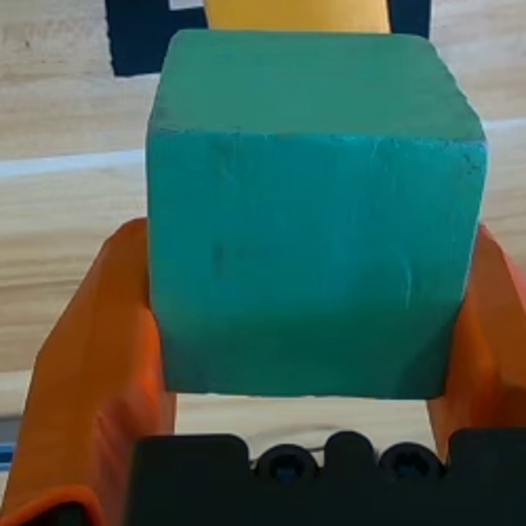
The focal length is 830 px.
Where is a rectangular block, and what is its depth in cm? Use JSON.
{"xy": [316, 160], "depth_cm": 9.7}
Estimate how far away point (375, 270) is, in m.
0.10
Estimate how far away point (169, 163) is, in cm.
9.7
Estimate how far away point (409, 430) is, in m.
0.35
